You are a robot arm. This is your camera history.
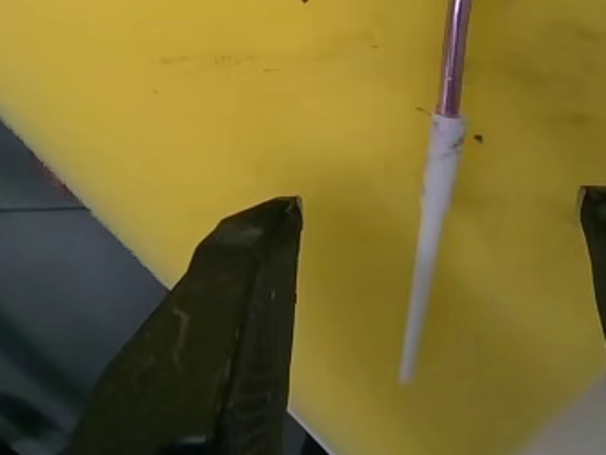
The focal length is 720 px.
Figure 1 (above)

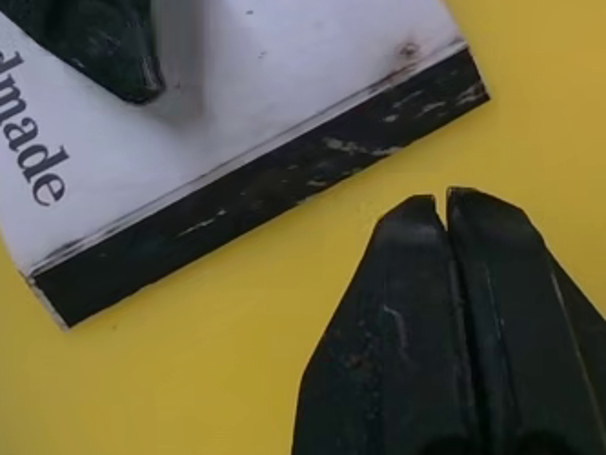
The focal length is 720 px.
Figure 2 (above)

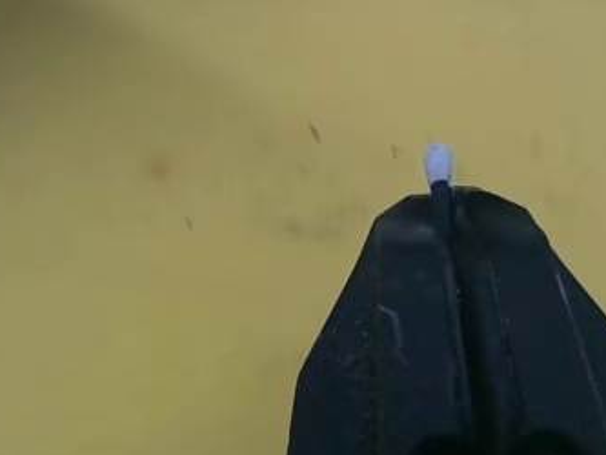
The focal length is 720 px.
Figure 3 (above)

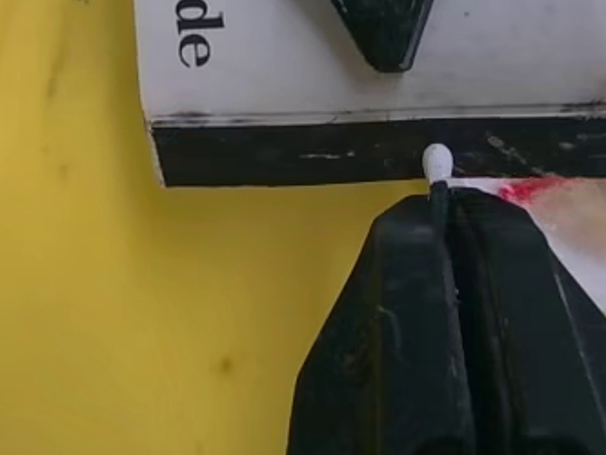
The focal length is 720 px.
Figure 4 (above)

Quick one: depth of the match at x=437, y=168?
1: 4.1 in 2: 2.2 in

1

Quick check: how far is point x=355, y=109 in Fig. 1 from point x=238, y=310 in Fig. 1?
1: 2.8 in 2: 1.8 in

2

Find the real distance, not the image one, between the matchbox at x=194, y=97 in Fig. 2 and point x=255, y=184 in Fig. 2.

0.7 in

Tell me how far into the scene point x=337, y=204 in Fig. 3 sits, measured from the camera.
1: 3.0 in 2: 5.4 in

2

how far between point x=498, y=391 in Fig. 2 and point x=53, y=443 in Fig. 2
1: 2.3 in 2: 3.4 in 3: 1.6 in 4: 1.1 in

2

